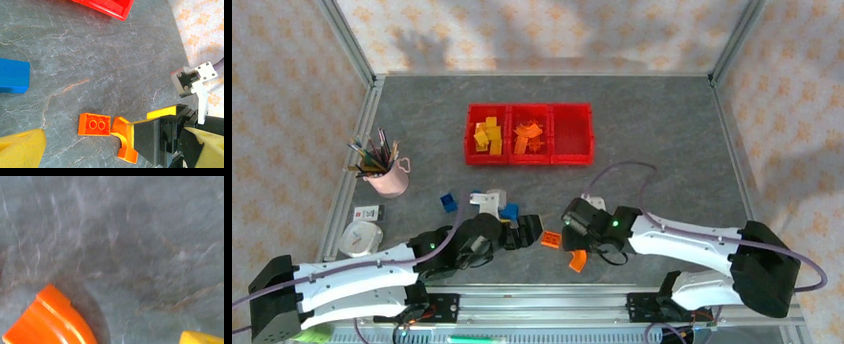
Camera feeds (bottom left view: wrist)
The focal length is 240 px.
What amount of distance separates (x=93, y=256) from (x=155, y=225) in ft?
0.113

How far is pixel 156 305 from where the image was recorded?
126mm

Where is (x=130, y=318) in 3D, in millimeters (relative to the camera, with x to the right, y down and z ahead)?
(9, 30, 128)

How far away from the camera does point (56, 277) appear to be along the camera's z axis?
0.415 ft

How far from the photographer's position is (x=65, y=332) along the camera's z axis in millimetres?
118

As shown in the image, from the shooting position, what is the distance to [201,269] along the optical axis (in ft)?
0.402

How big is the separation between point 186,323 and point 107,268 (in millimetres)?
49

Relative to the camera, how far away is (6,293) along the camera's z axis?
0.130m

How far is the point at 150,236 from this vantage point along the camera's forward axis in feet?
0.397

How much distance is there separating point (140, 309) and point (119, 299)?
1.2 cm

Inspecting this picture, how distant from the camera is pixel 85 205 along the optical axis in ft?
0.393

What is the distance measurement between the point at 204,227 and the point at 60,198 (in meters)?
0.072

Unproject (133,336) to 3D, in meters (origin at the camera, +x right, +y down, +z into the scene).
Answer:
(0.011, 0.041, 0.130)

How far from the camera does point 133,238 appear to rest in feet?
0.399

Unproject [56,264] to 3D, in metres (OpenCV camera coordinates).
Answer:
(-0.030, 0.002, 0.125)

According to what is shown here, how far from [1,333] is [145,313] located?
8.3cm

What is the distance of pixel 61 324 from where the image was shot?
0.383 ft

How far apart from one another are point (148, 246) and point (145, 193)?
0.025 m
